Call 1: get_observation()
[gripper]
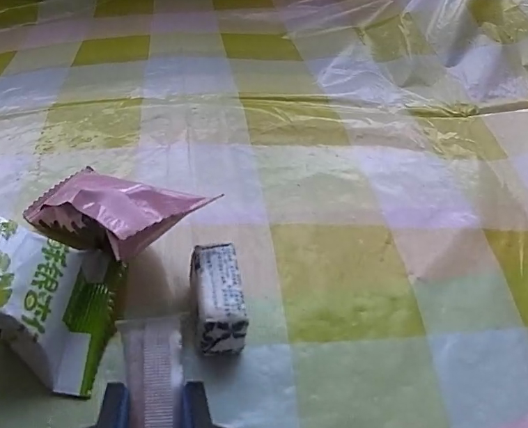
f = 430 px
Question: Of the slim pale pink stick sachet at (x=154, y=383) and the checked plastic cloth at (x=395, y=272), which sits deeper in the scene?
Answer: The checked plastic cloth.

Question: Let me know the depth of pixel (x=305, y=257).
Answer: 16.9cm.

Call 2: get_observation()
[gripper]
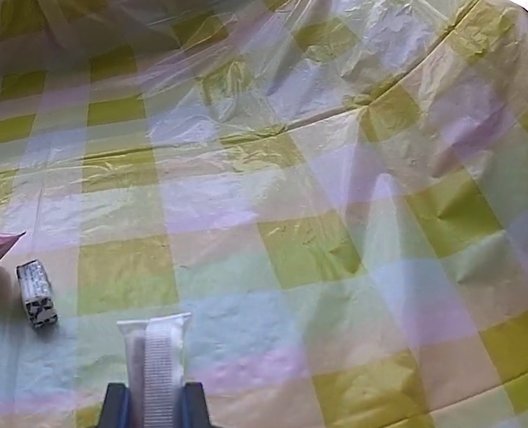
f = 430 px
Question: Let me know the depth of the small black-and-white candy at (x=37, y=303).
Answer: 18.9cm.

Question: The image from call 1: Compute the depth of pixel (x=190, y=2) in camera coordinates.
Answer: 38.0cm.

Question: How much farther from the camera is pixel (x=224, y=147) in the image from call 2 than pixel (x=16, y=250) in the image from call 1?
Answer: 23.1cm.

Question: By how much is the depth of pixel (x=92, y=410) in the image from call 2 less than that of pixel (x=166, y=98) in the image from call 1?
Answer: 7.7cm.

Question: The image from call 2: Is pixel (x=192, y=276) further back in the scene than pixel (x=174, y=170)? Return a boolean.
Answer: False

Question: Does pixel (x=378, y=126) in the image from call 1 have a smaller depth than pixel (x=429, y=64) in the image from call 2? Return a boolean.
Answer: True

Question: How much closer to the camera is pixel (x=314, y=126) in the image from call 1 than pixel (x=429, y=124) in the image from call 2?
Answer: 7.9cm.

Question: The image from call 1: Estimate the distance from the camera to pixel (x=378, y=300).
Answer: 15.9cm.

